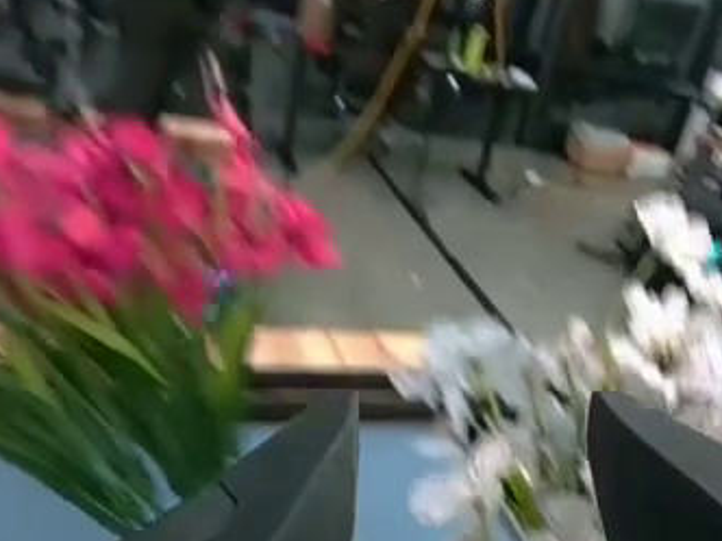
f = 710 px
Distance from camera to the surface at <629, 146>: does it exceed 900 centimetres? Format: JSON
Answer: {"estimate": false}
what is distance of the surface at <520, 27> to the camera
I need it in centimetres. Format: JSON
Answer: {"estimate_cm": 478.5}
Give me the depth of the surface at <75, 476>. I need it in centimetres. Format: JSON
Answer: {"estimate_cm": 29.6}
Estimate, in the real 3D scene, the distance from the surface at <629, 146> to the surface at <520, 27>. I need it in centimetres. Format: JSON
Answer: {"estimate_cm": 131.5}
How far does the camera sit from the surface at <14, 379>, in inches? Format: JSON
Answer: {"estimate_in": 10.6}
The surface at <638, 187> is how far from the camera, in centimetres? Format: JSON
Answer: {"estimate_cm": 528.1}
